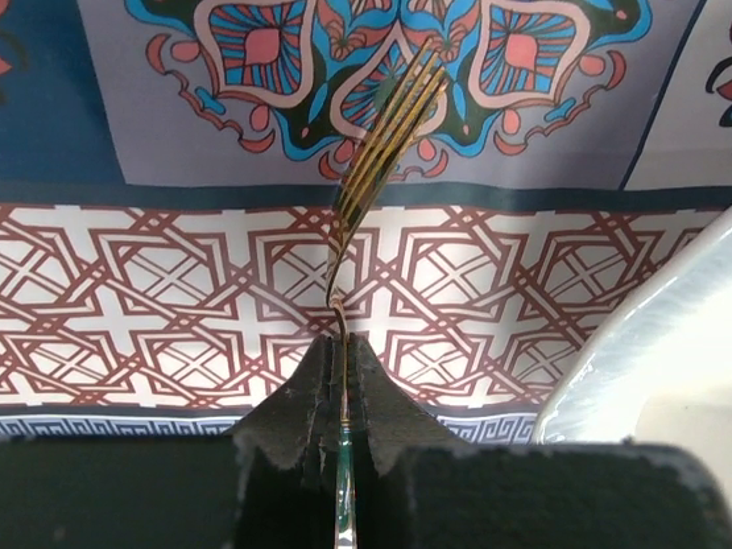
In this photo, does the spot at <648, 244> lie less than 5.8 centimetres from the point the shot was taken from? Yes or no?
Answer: no
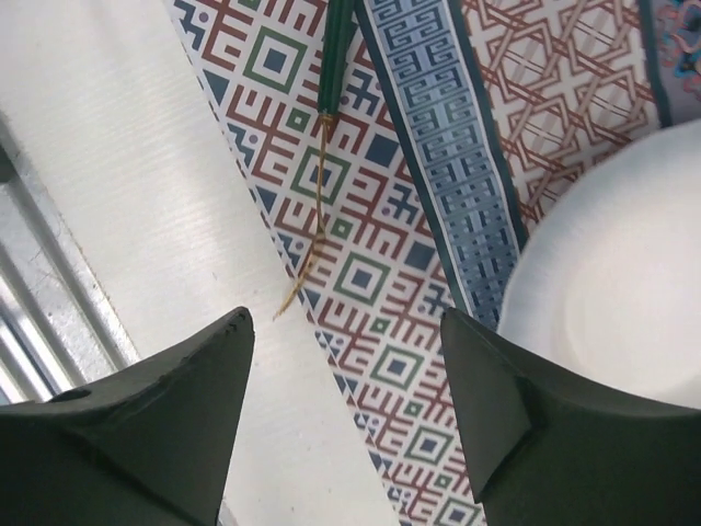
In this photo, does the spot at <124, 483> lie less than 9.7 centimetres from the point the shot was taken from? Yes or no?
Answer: yes
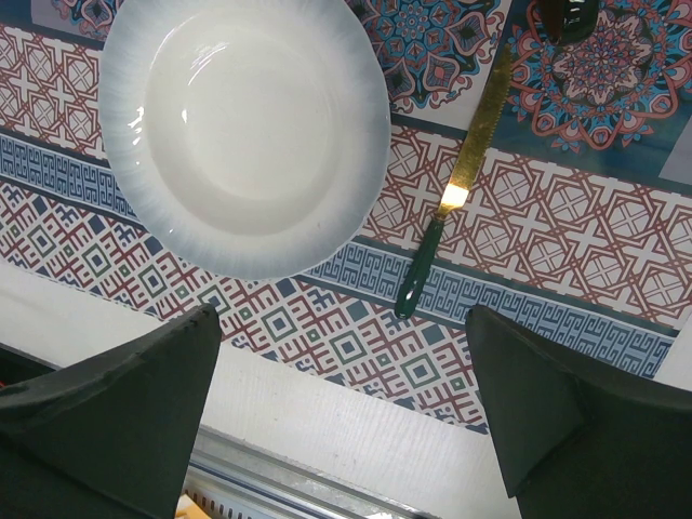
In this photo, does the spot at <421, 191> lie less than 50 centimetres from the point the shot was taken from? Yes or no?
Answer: yes
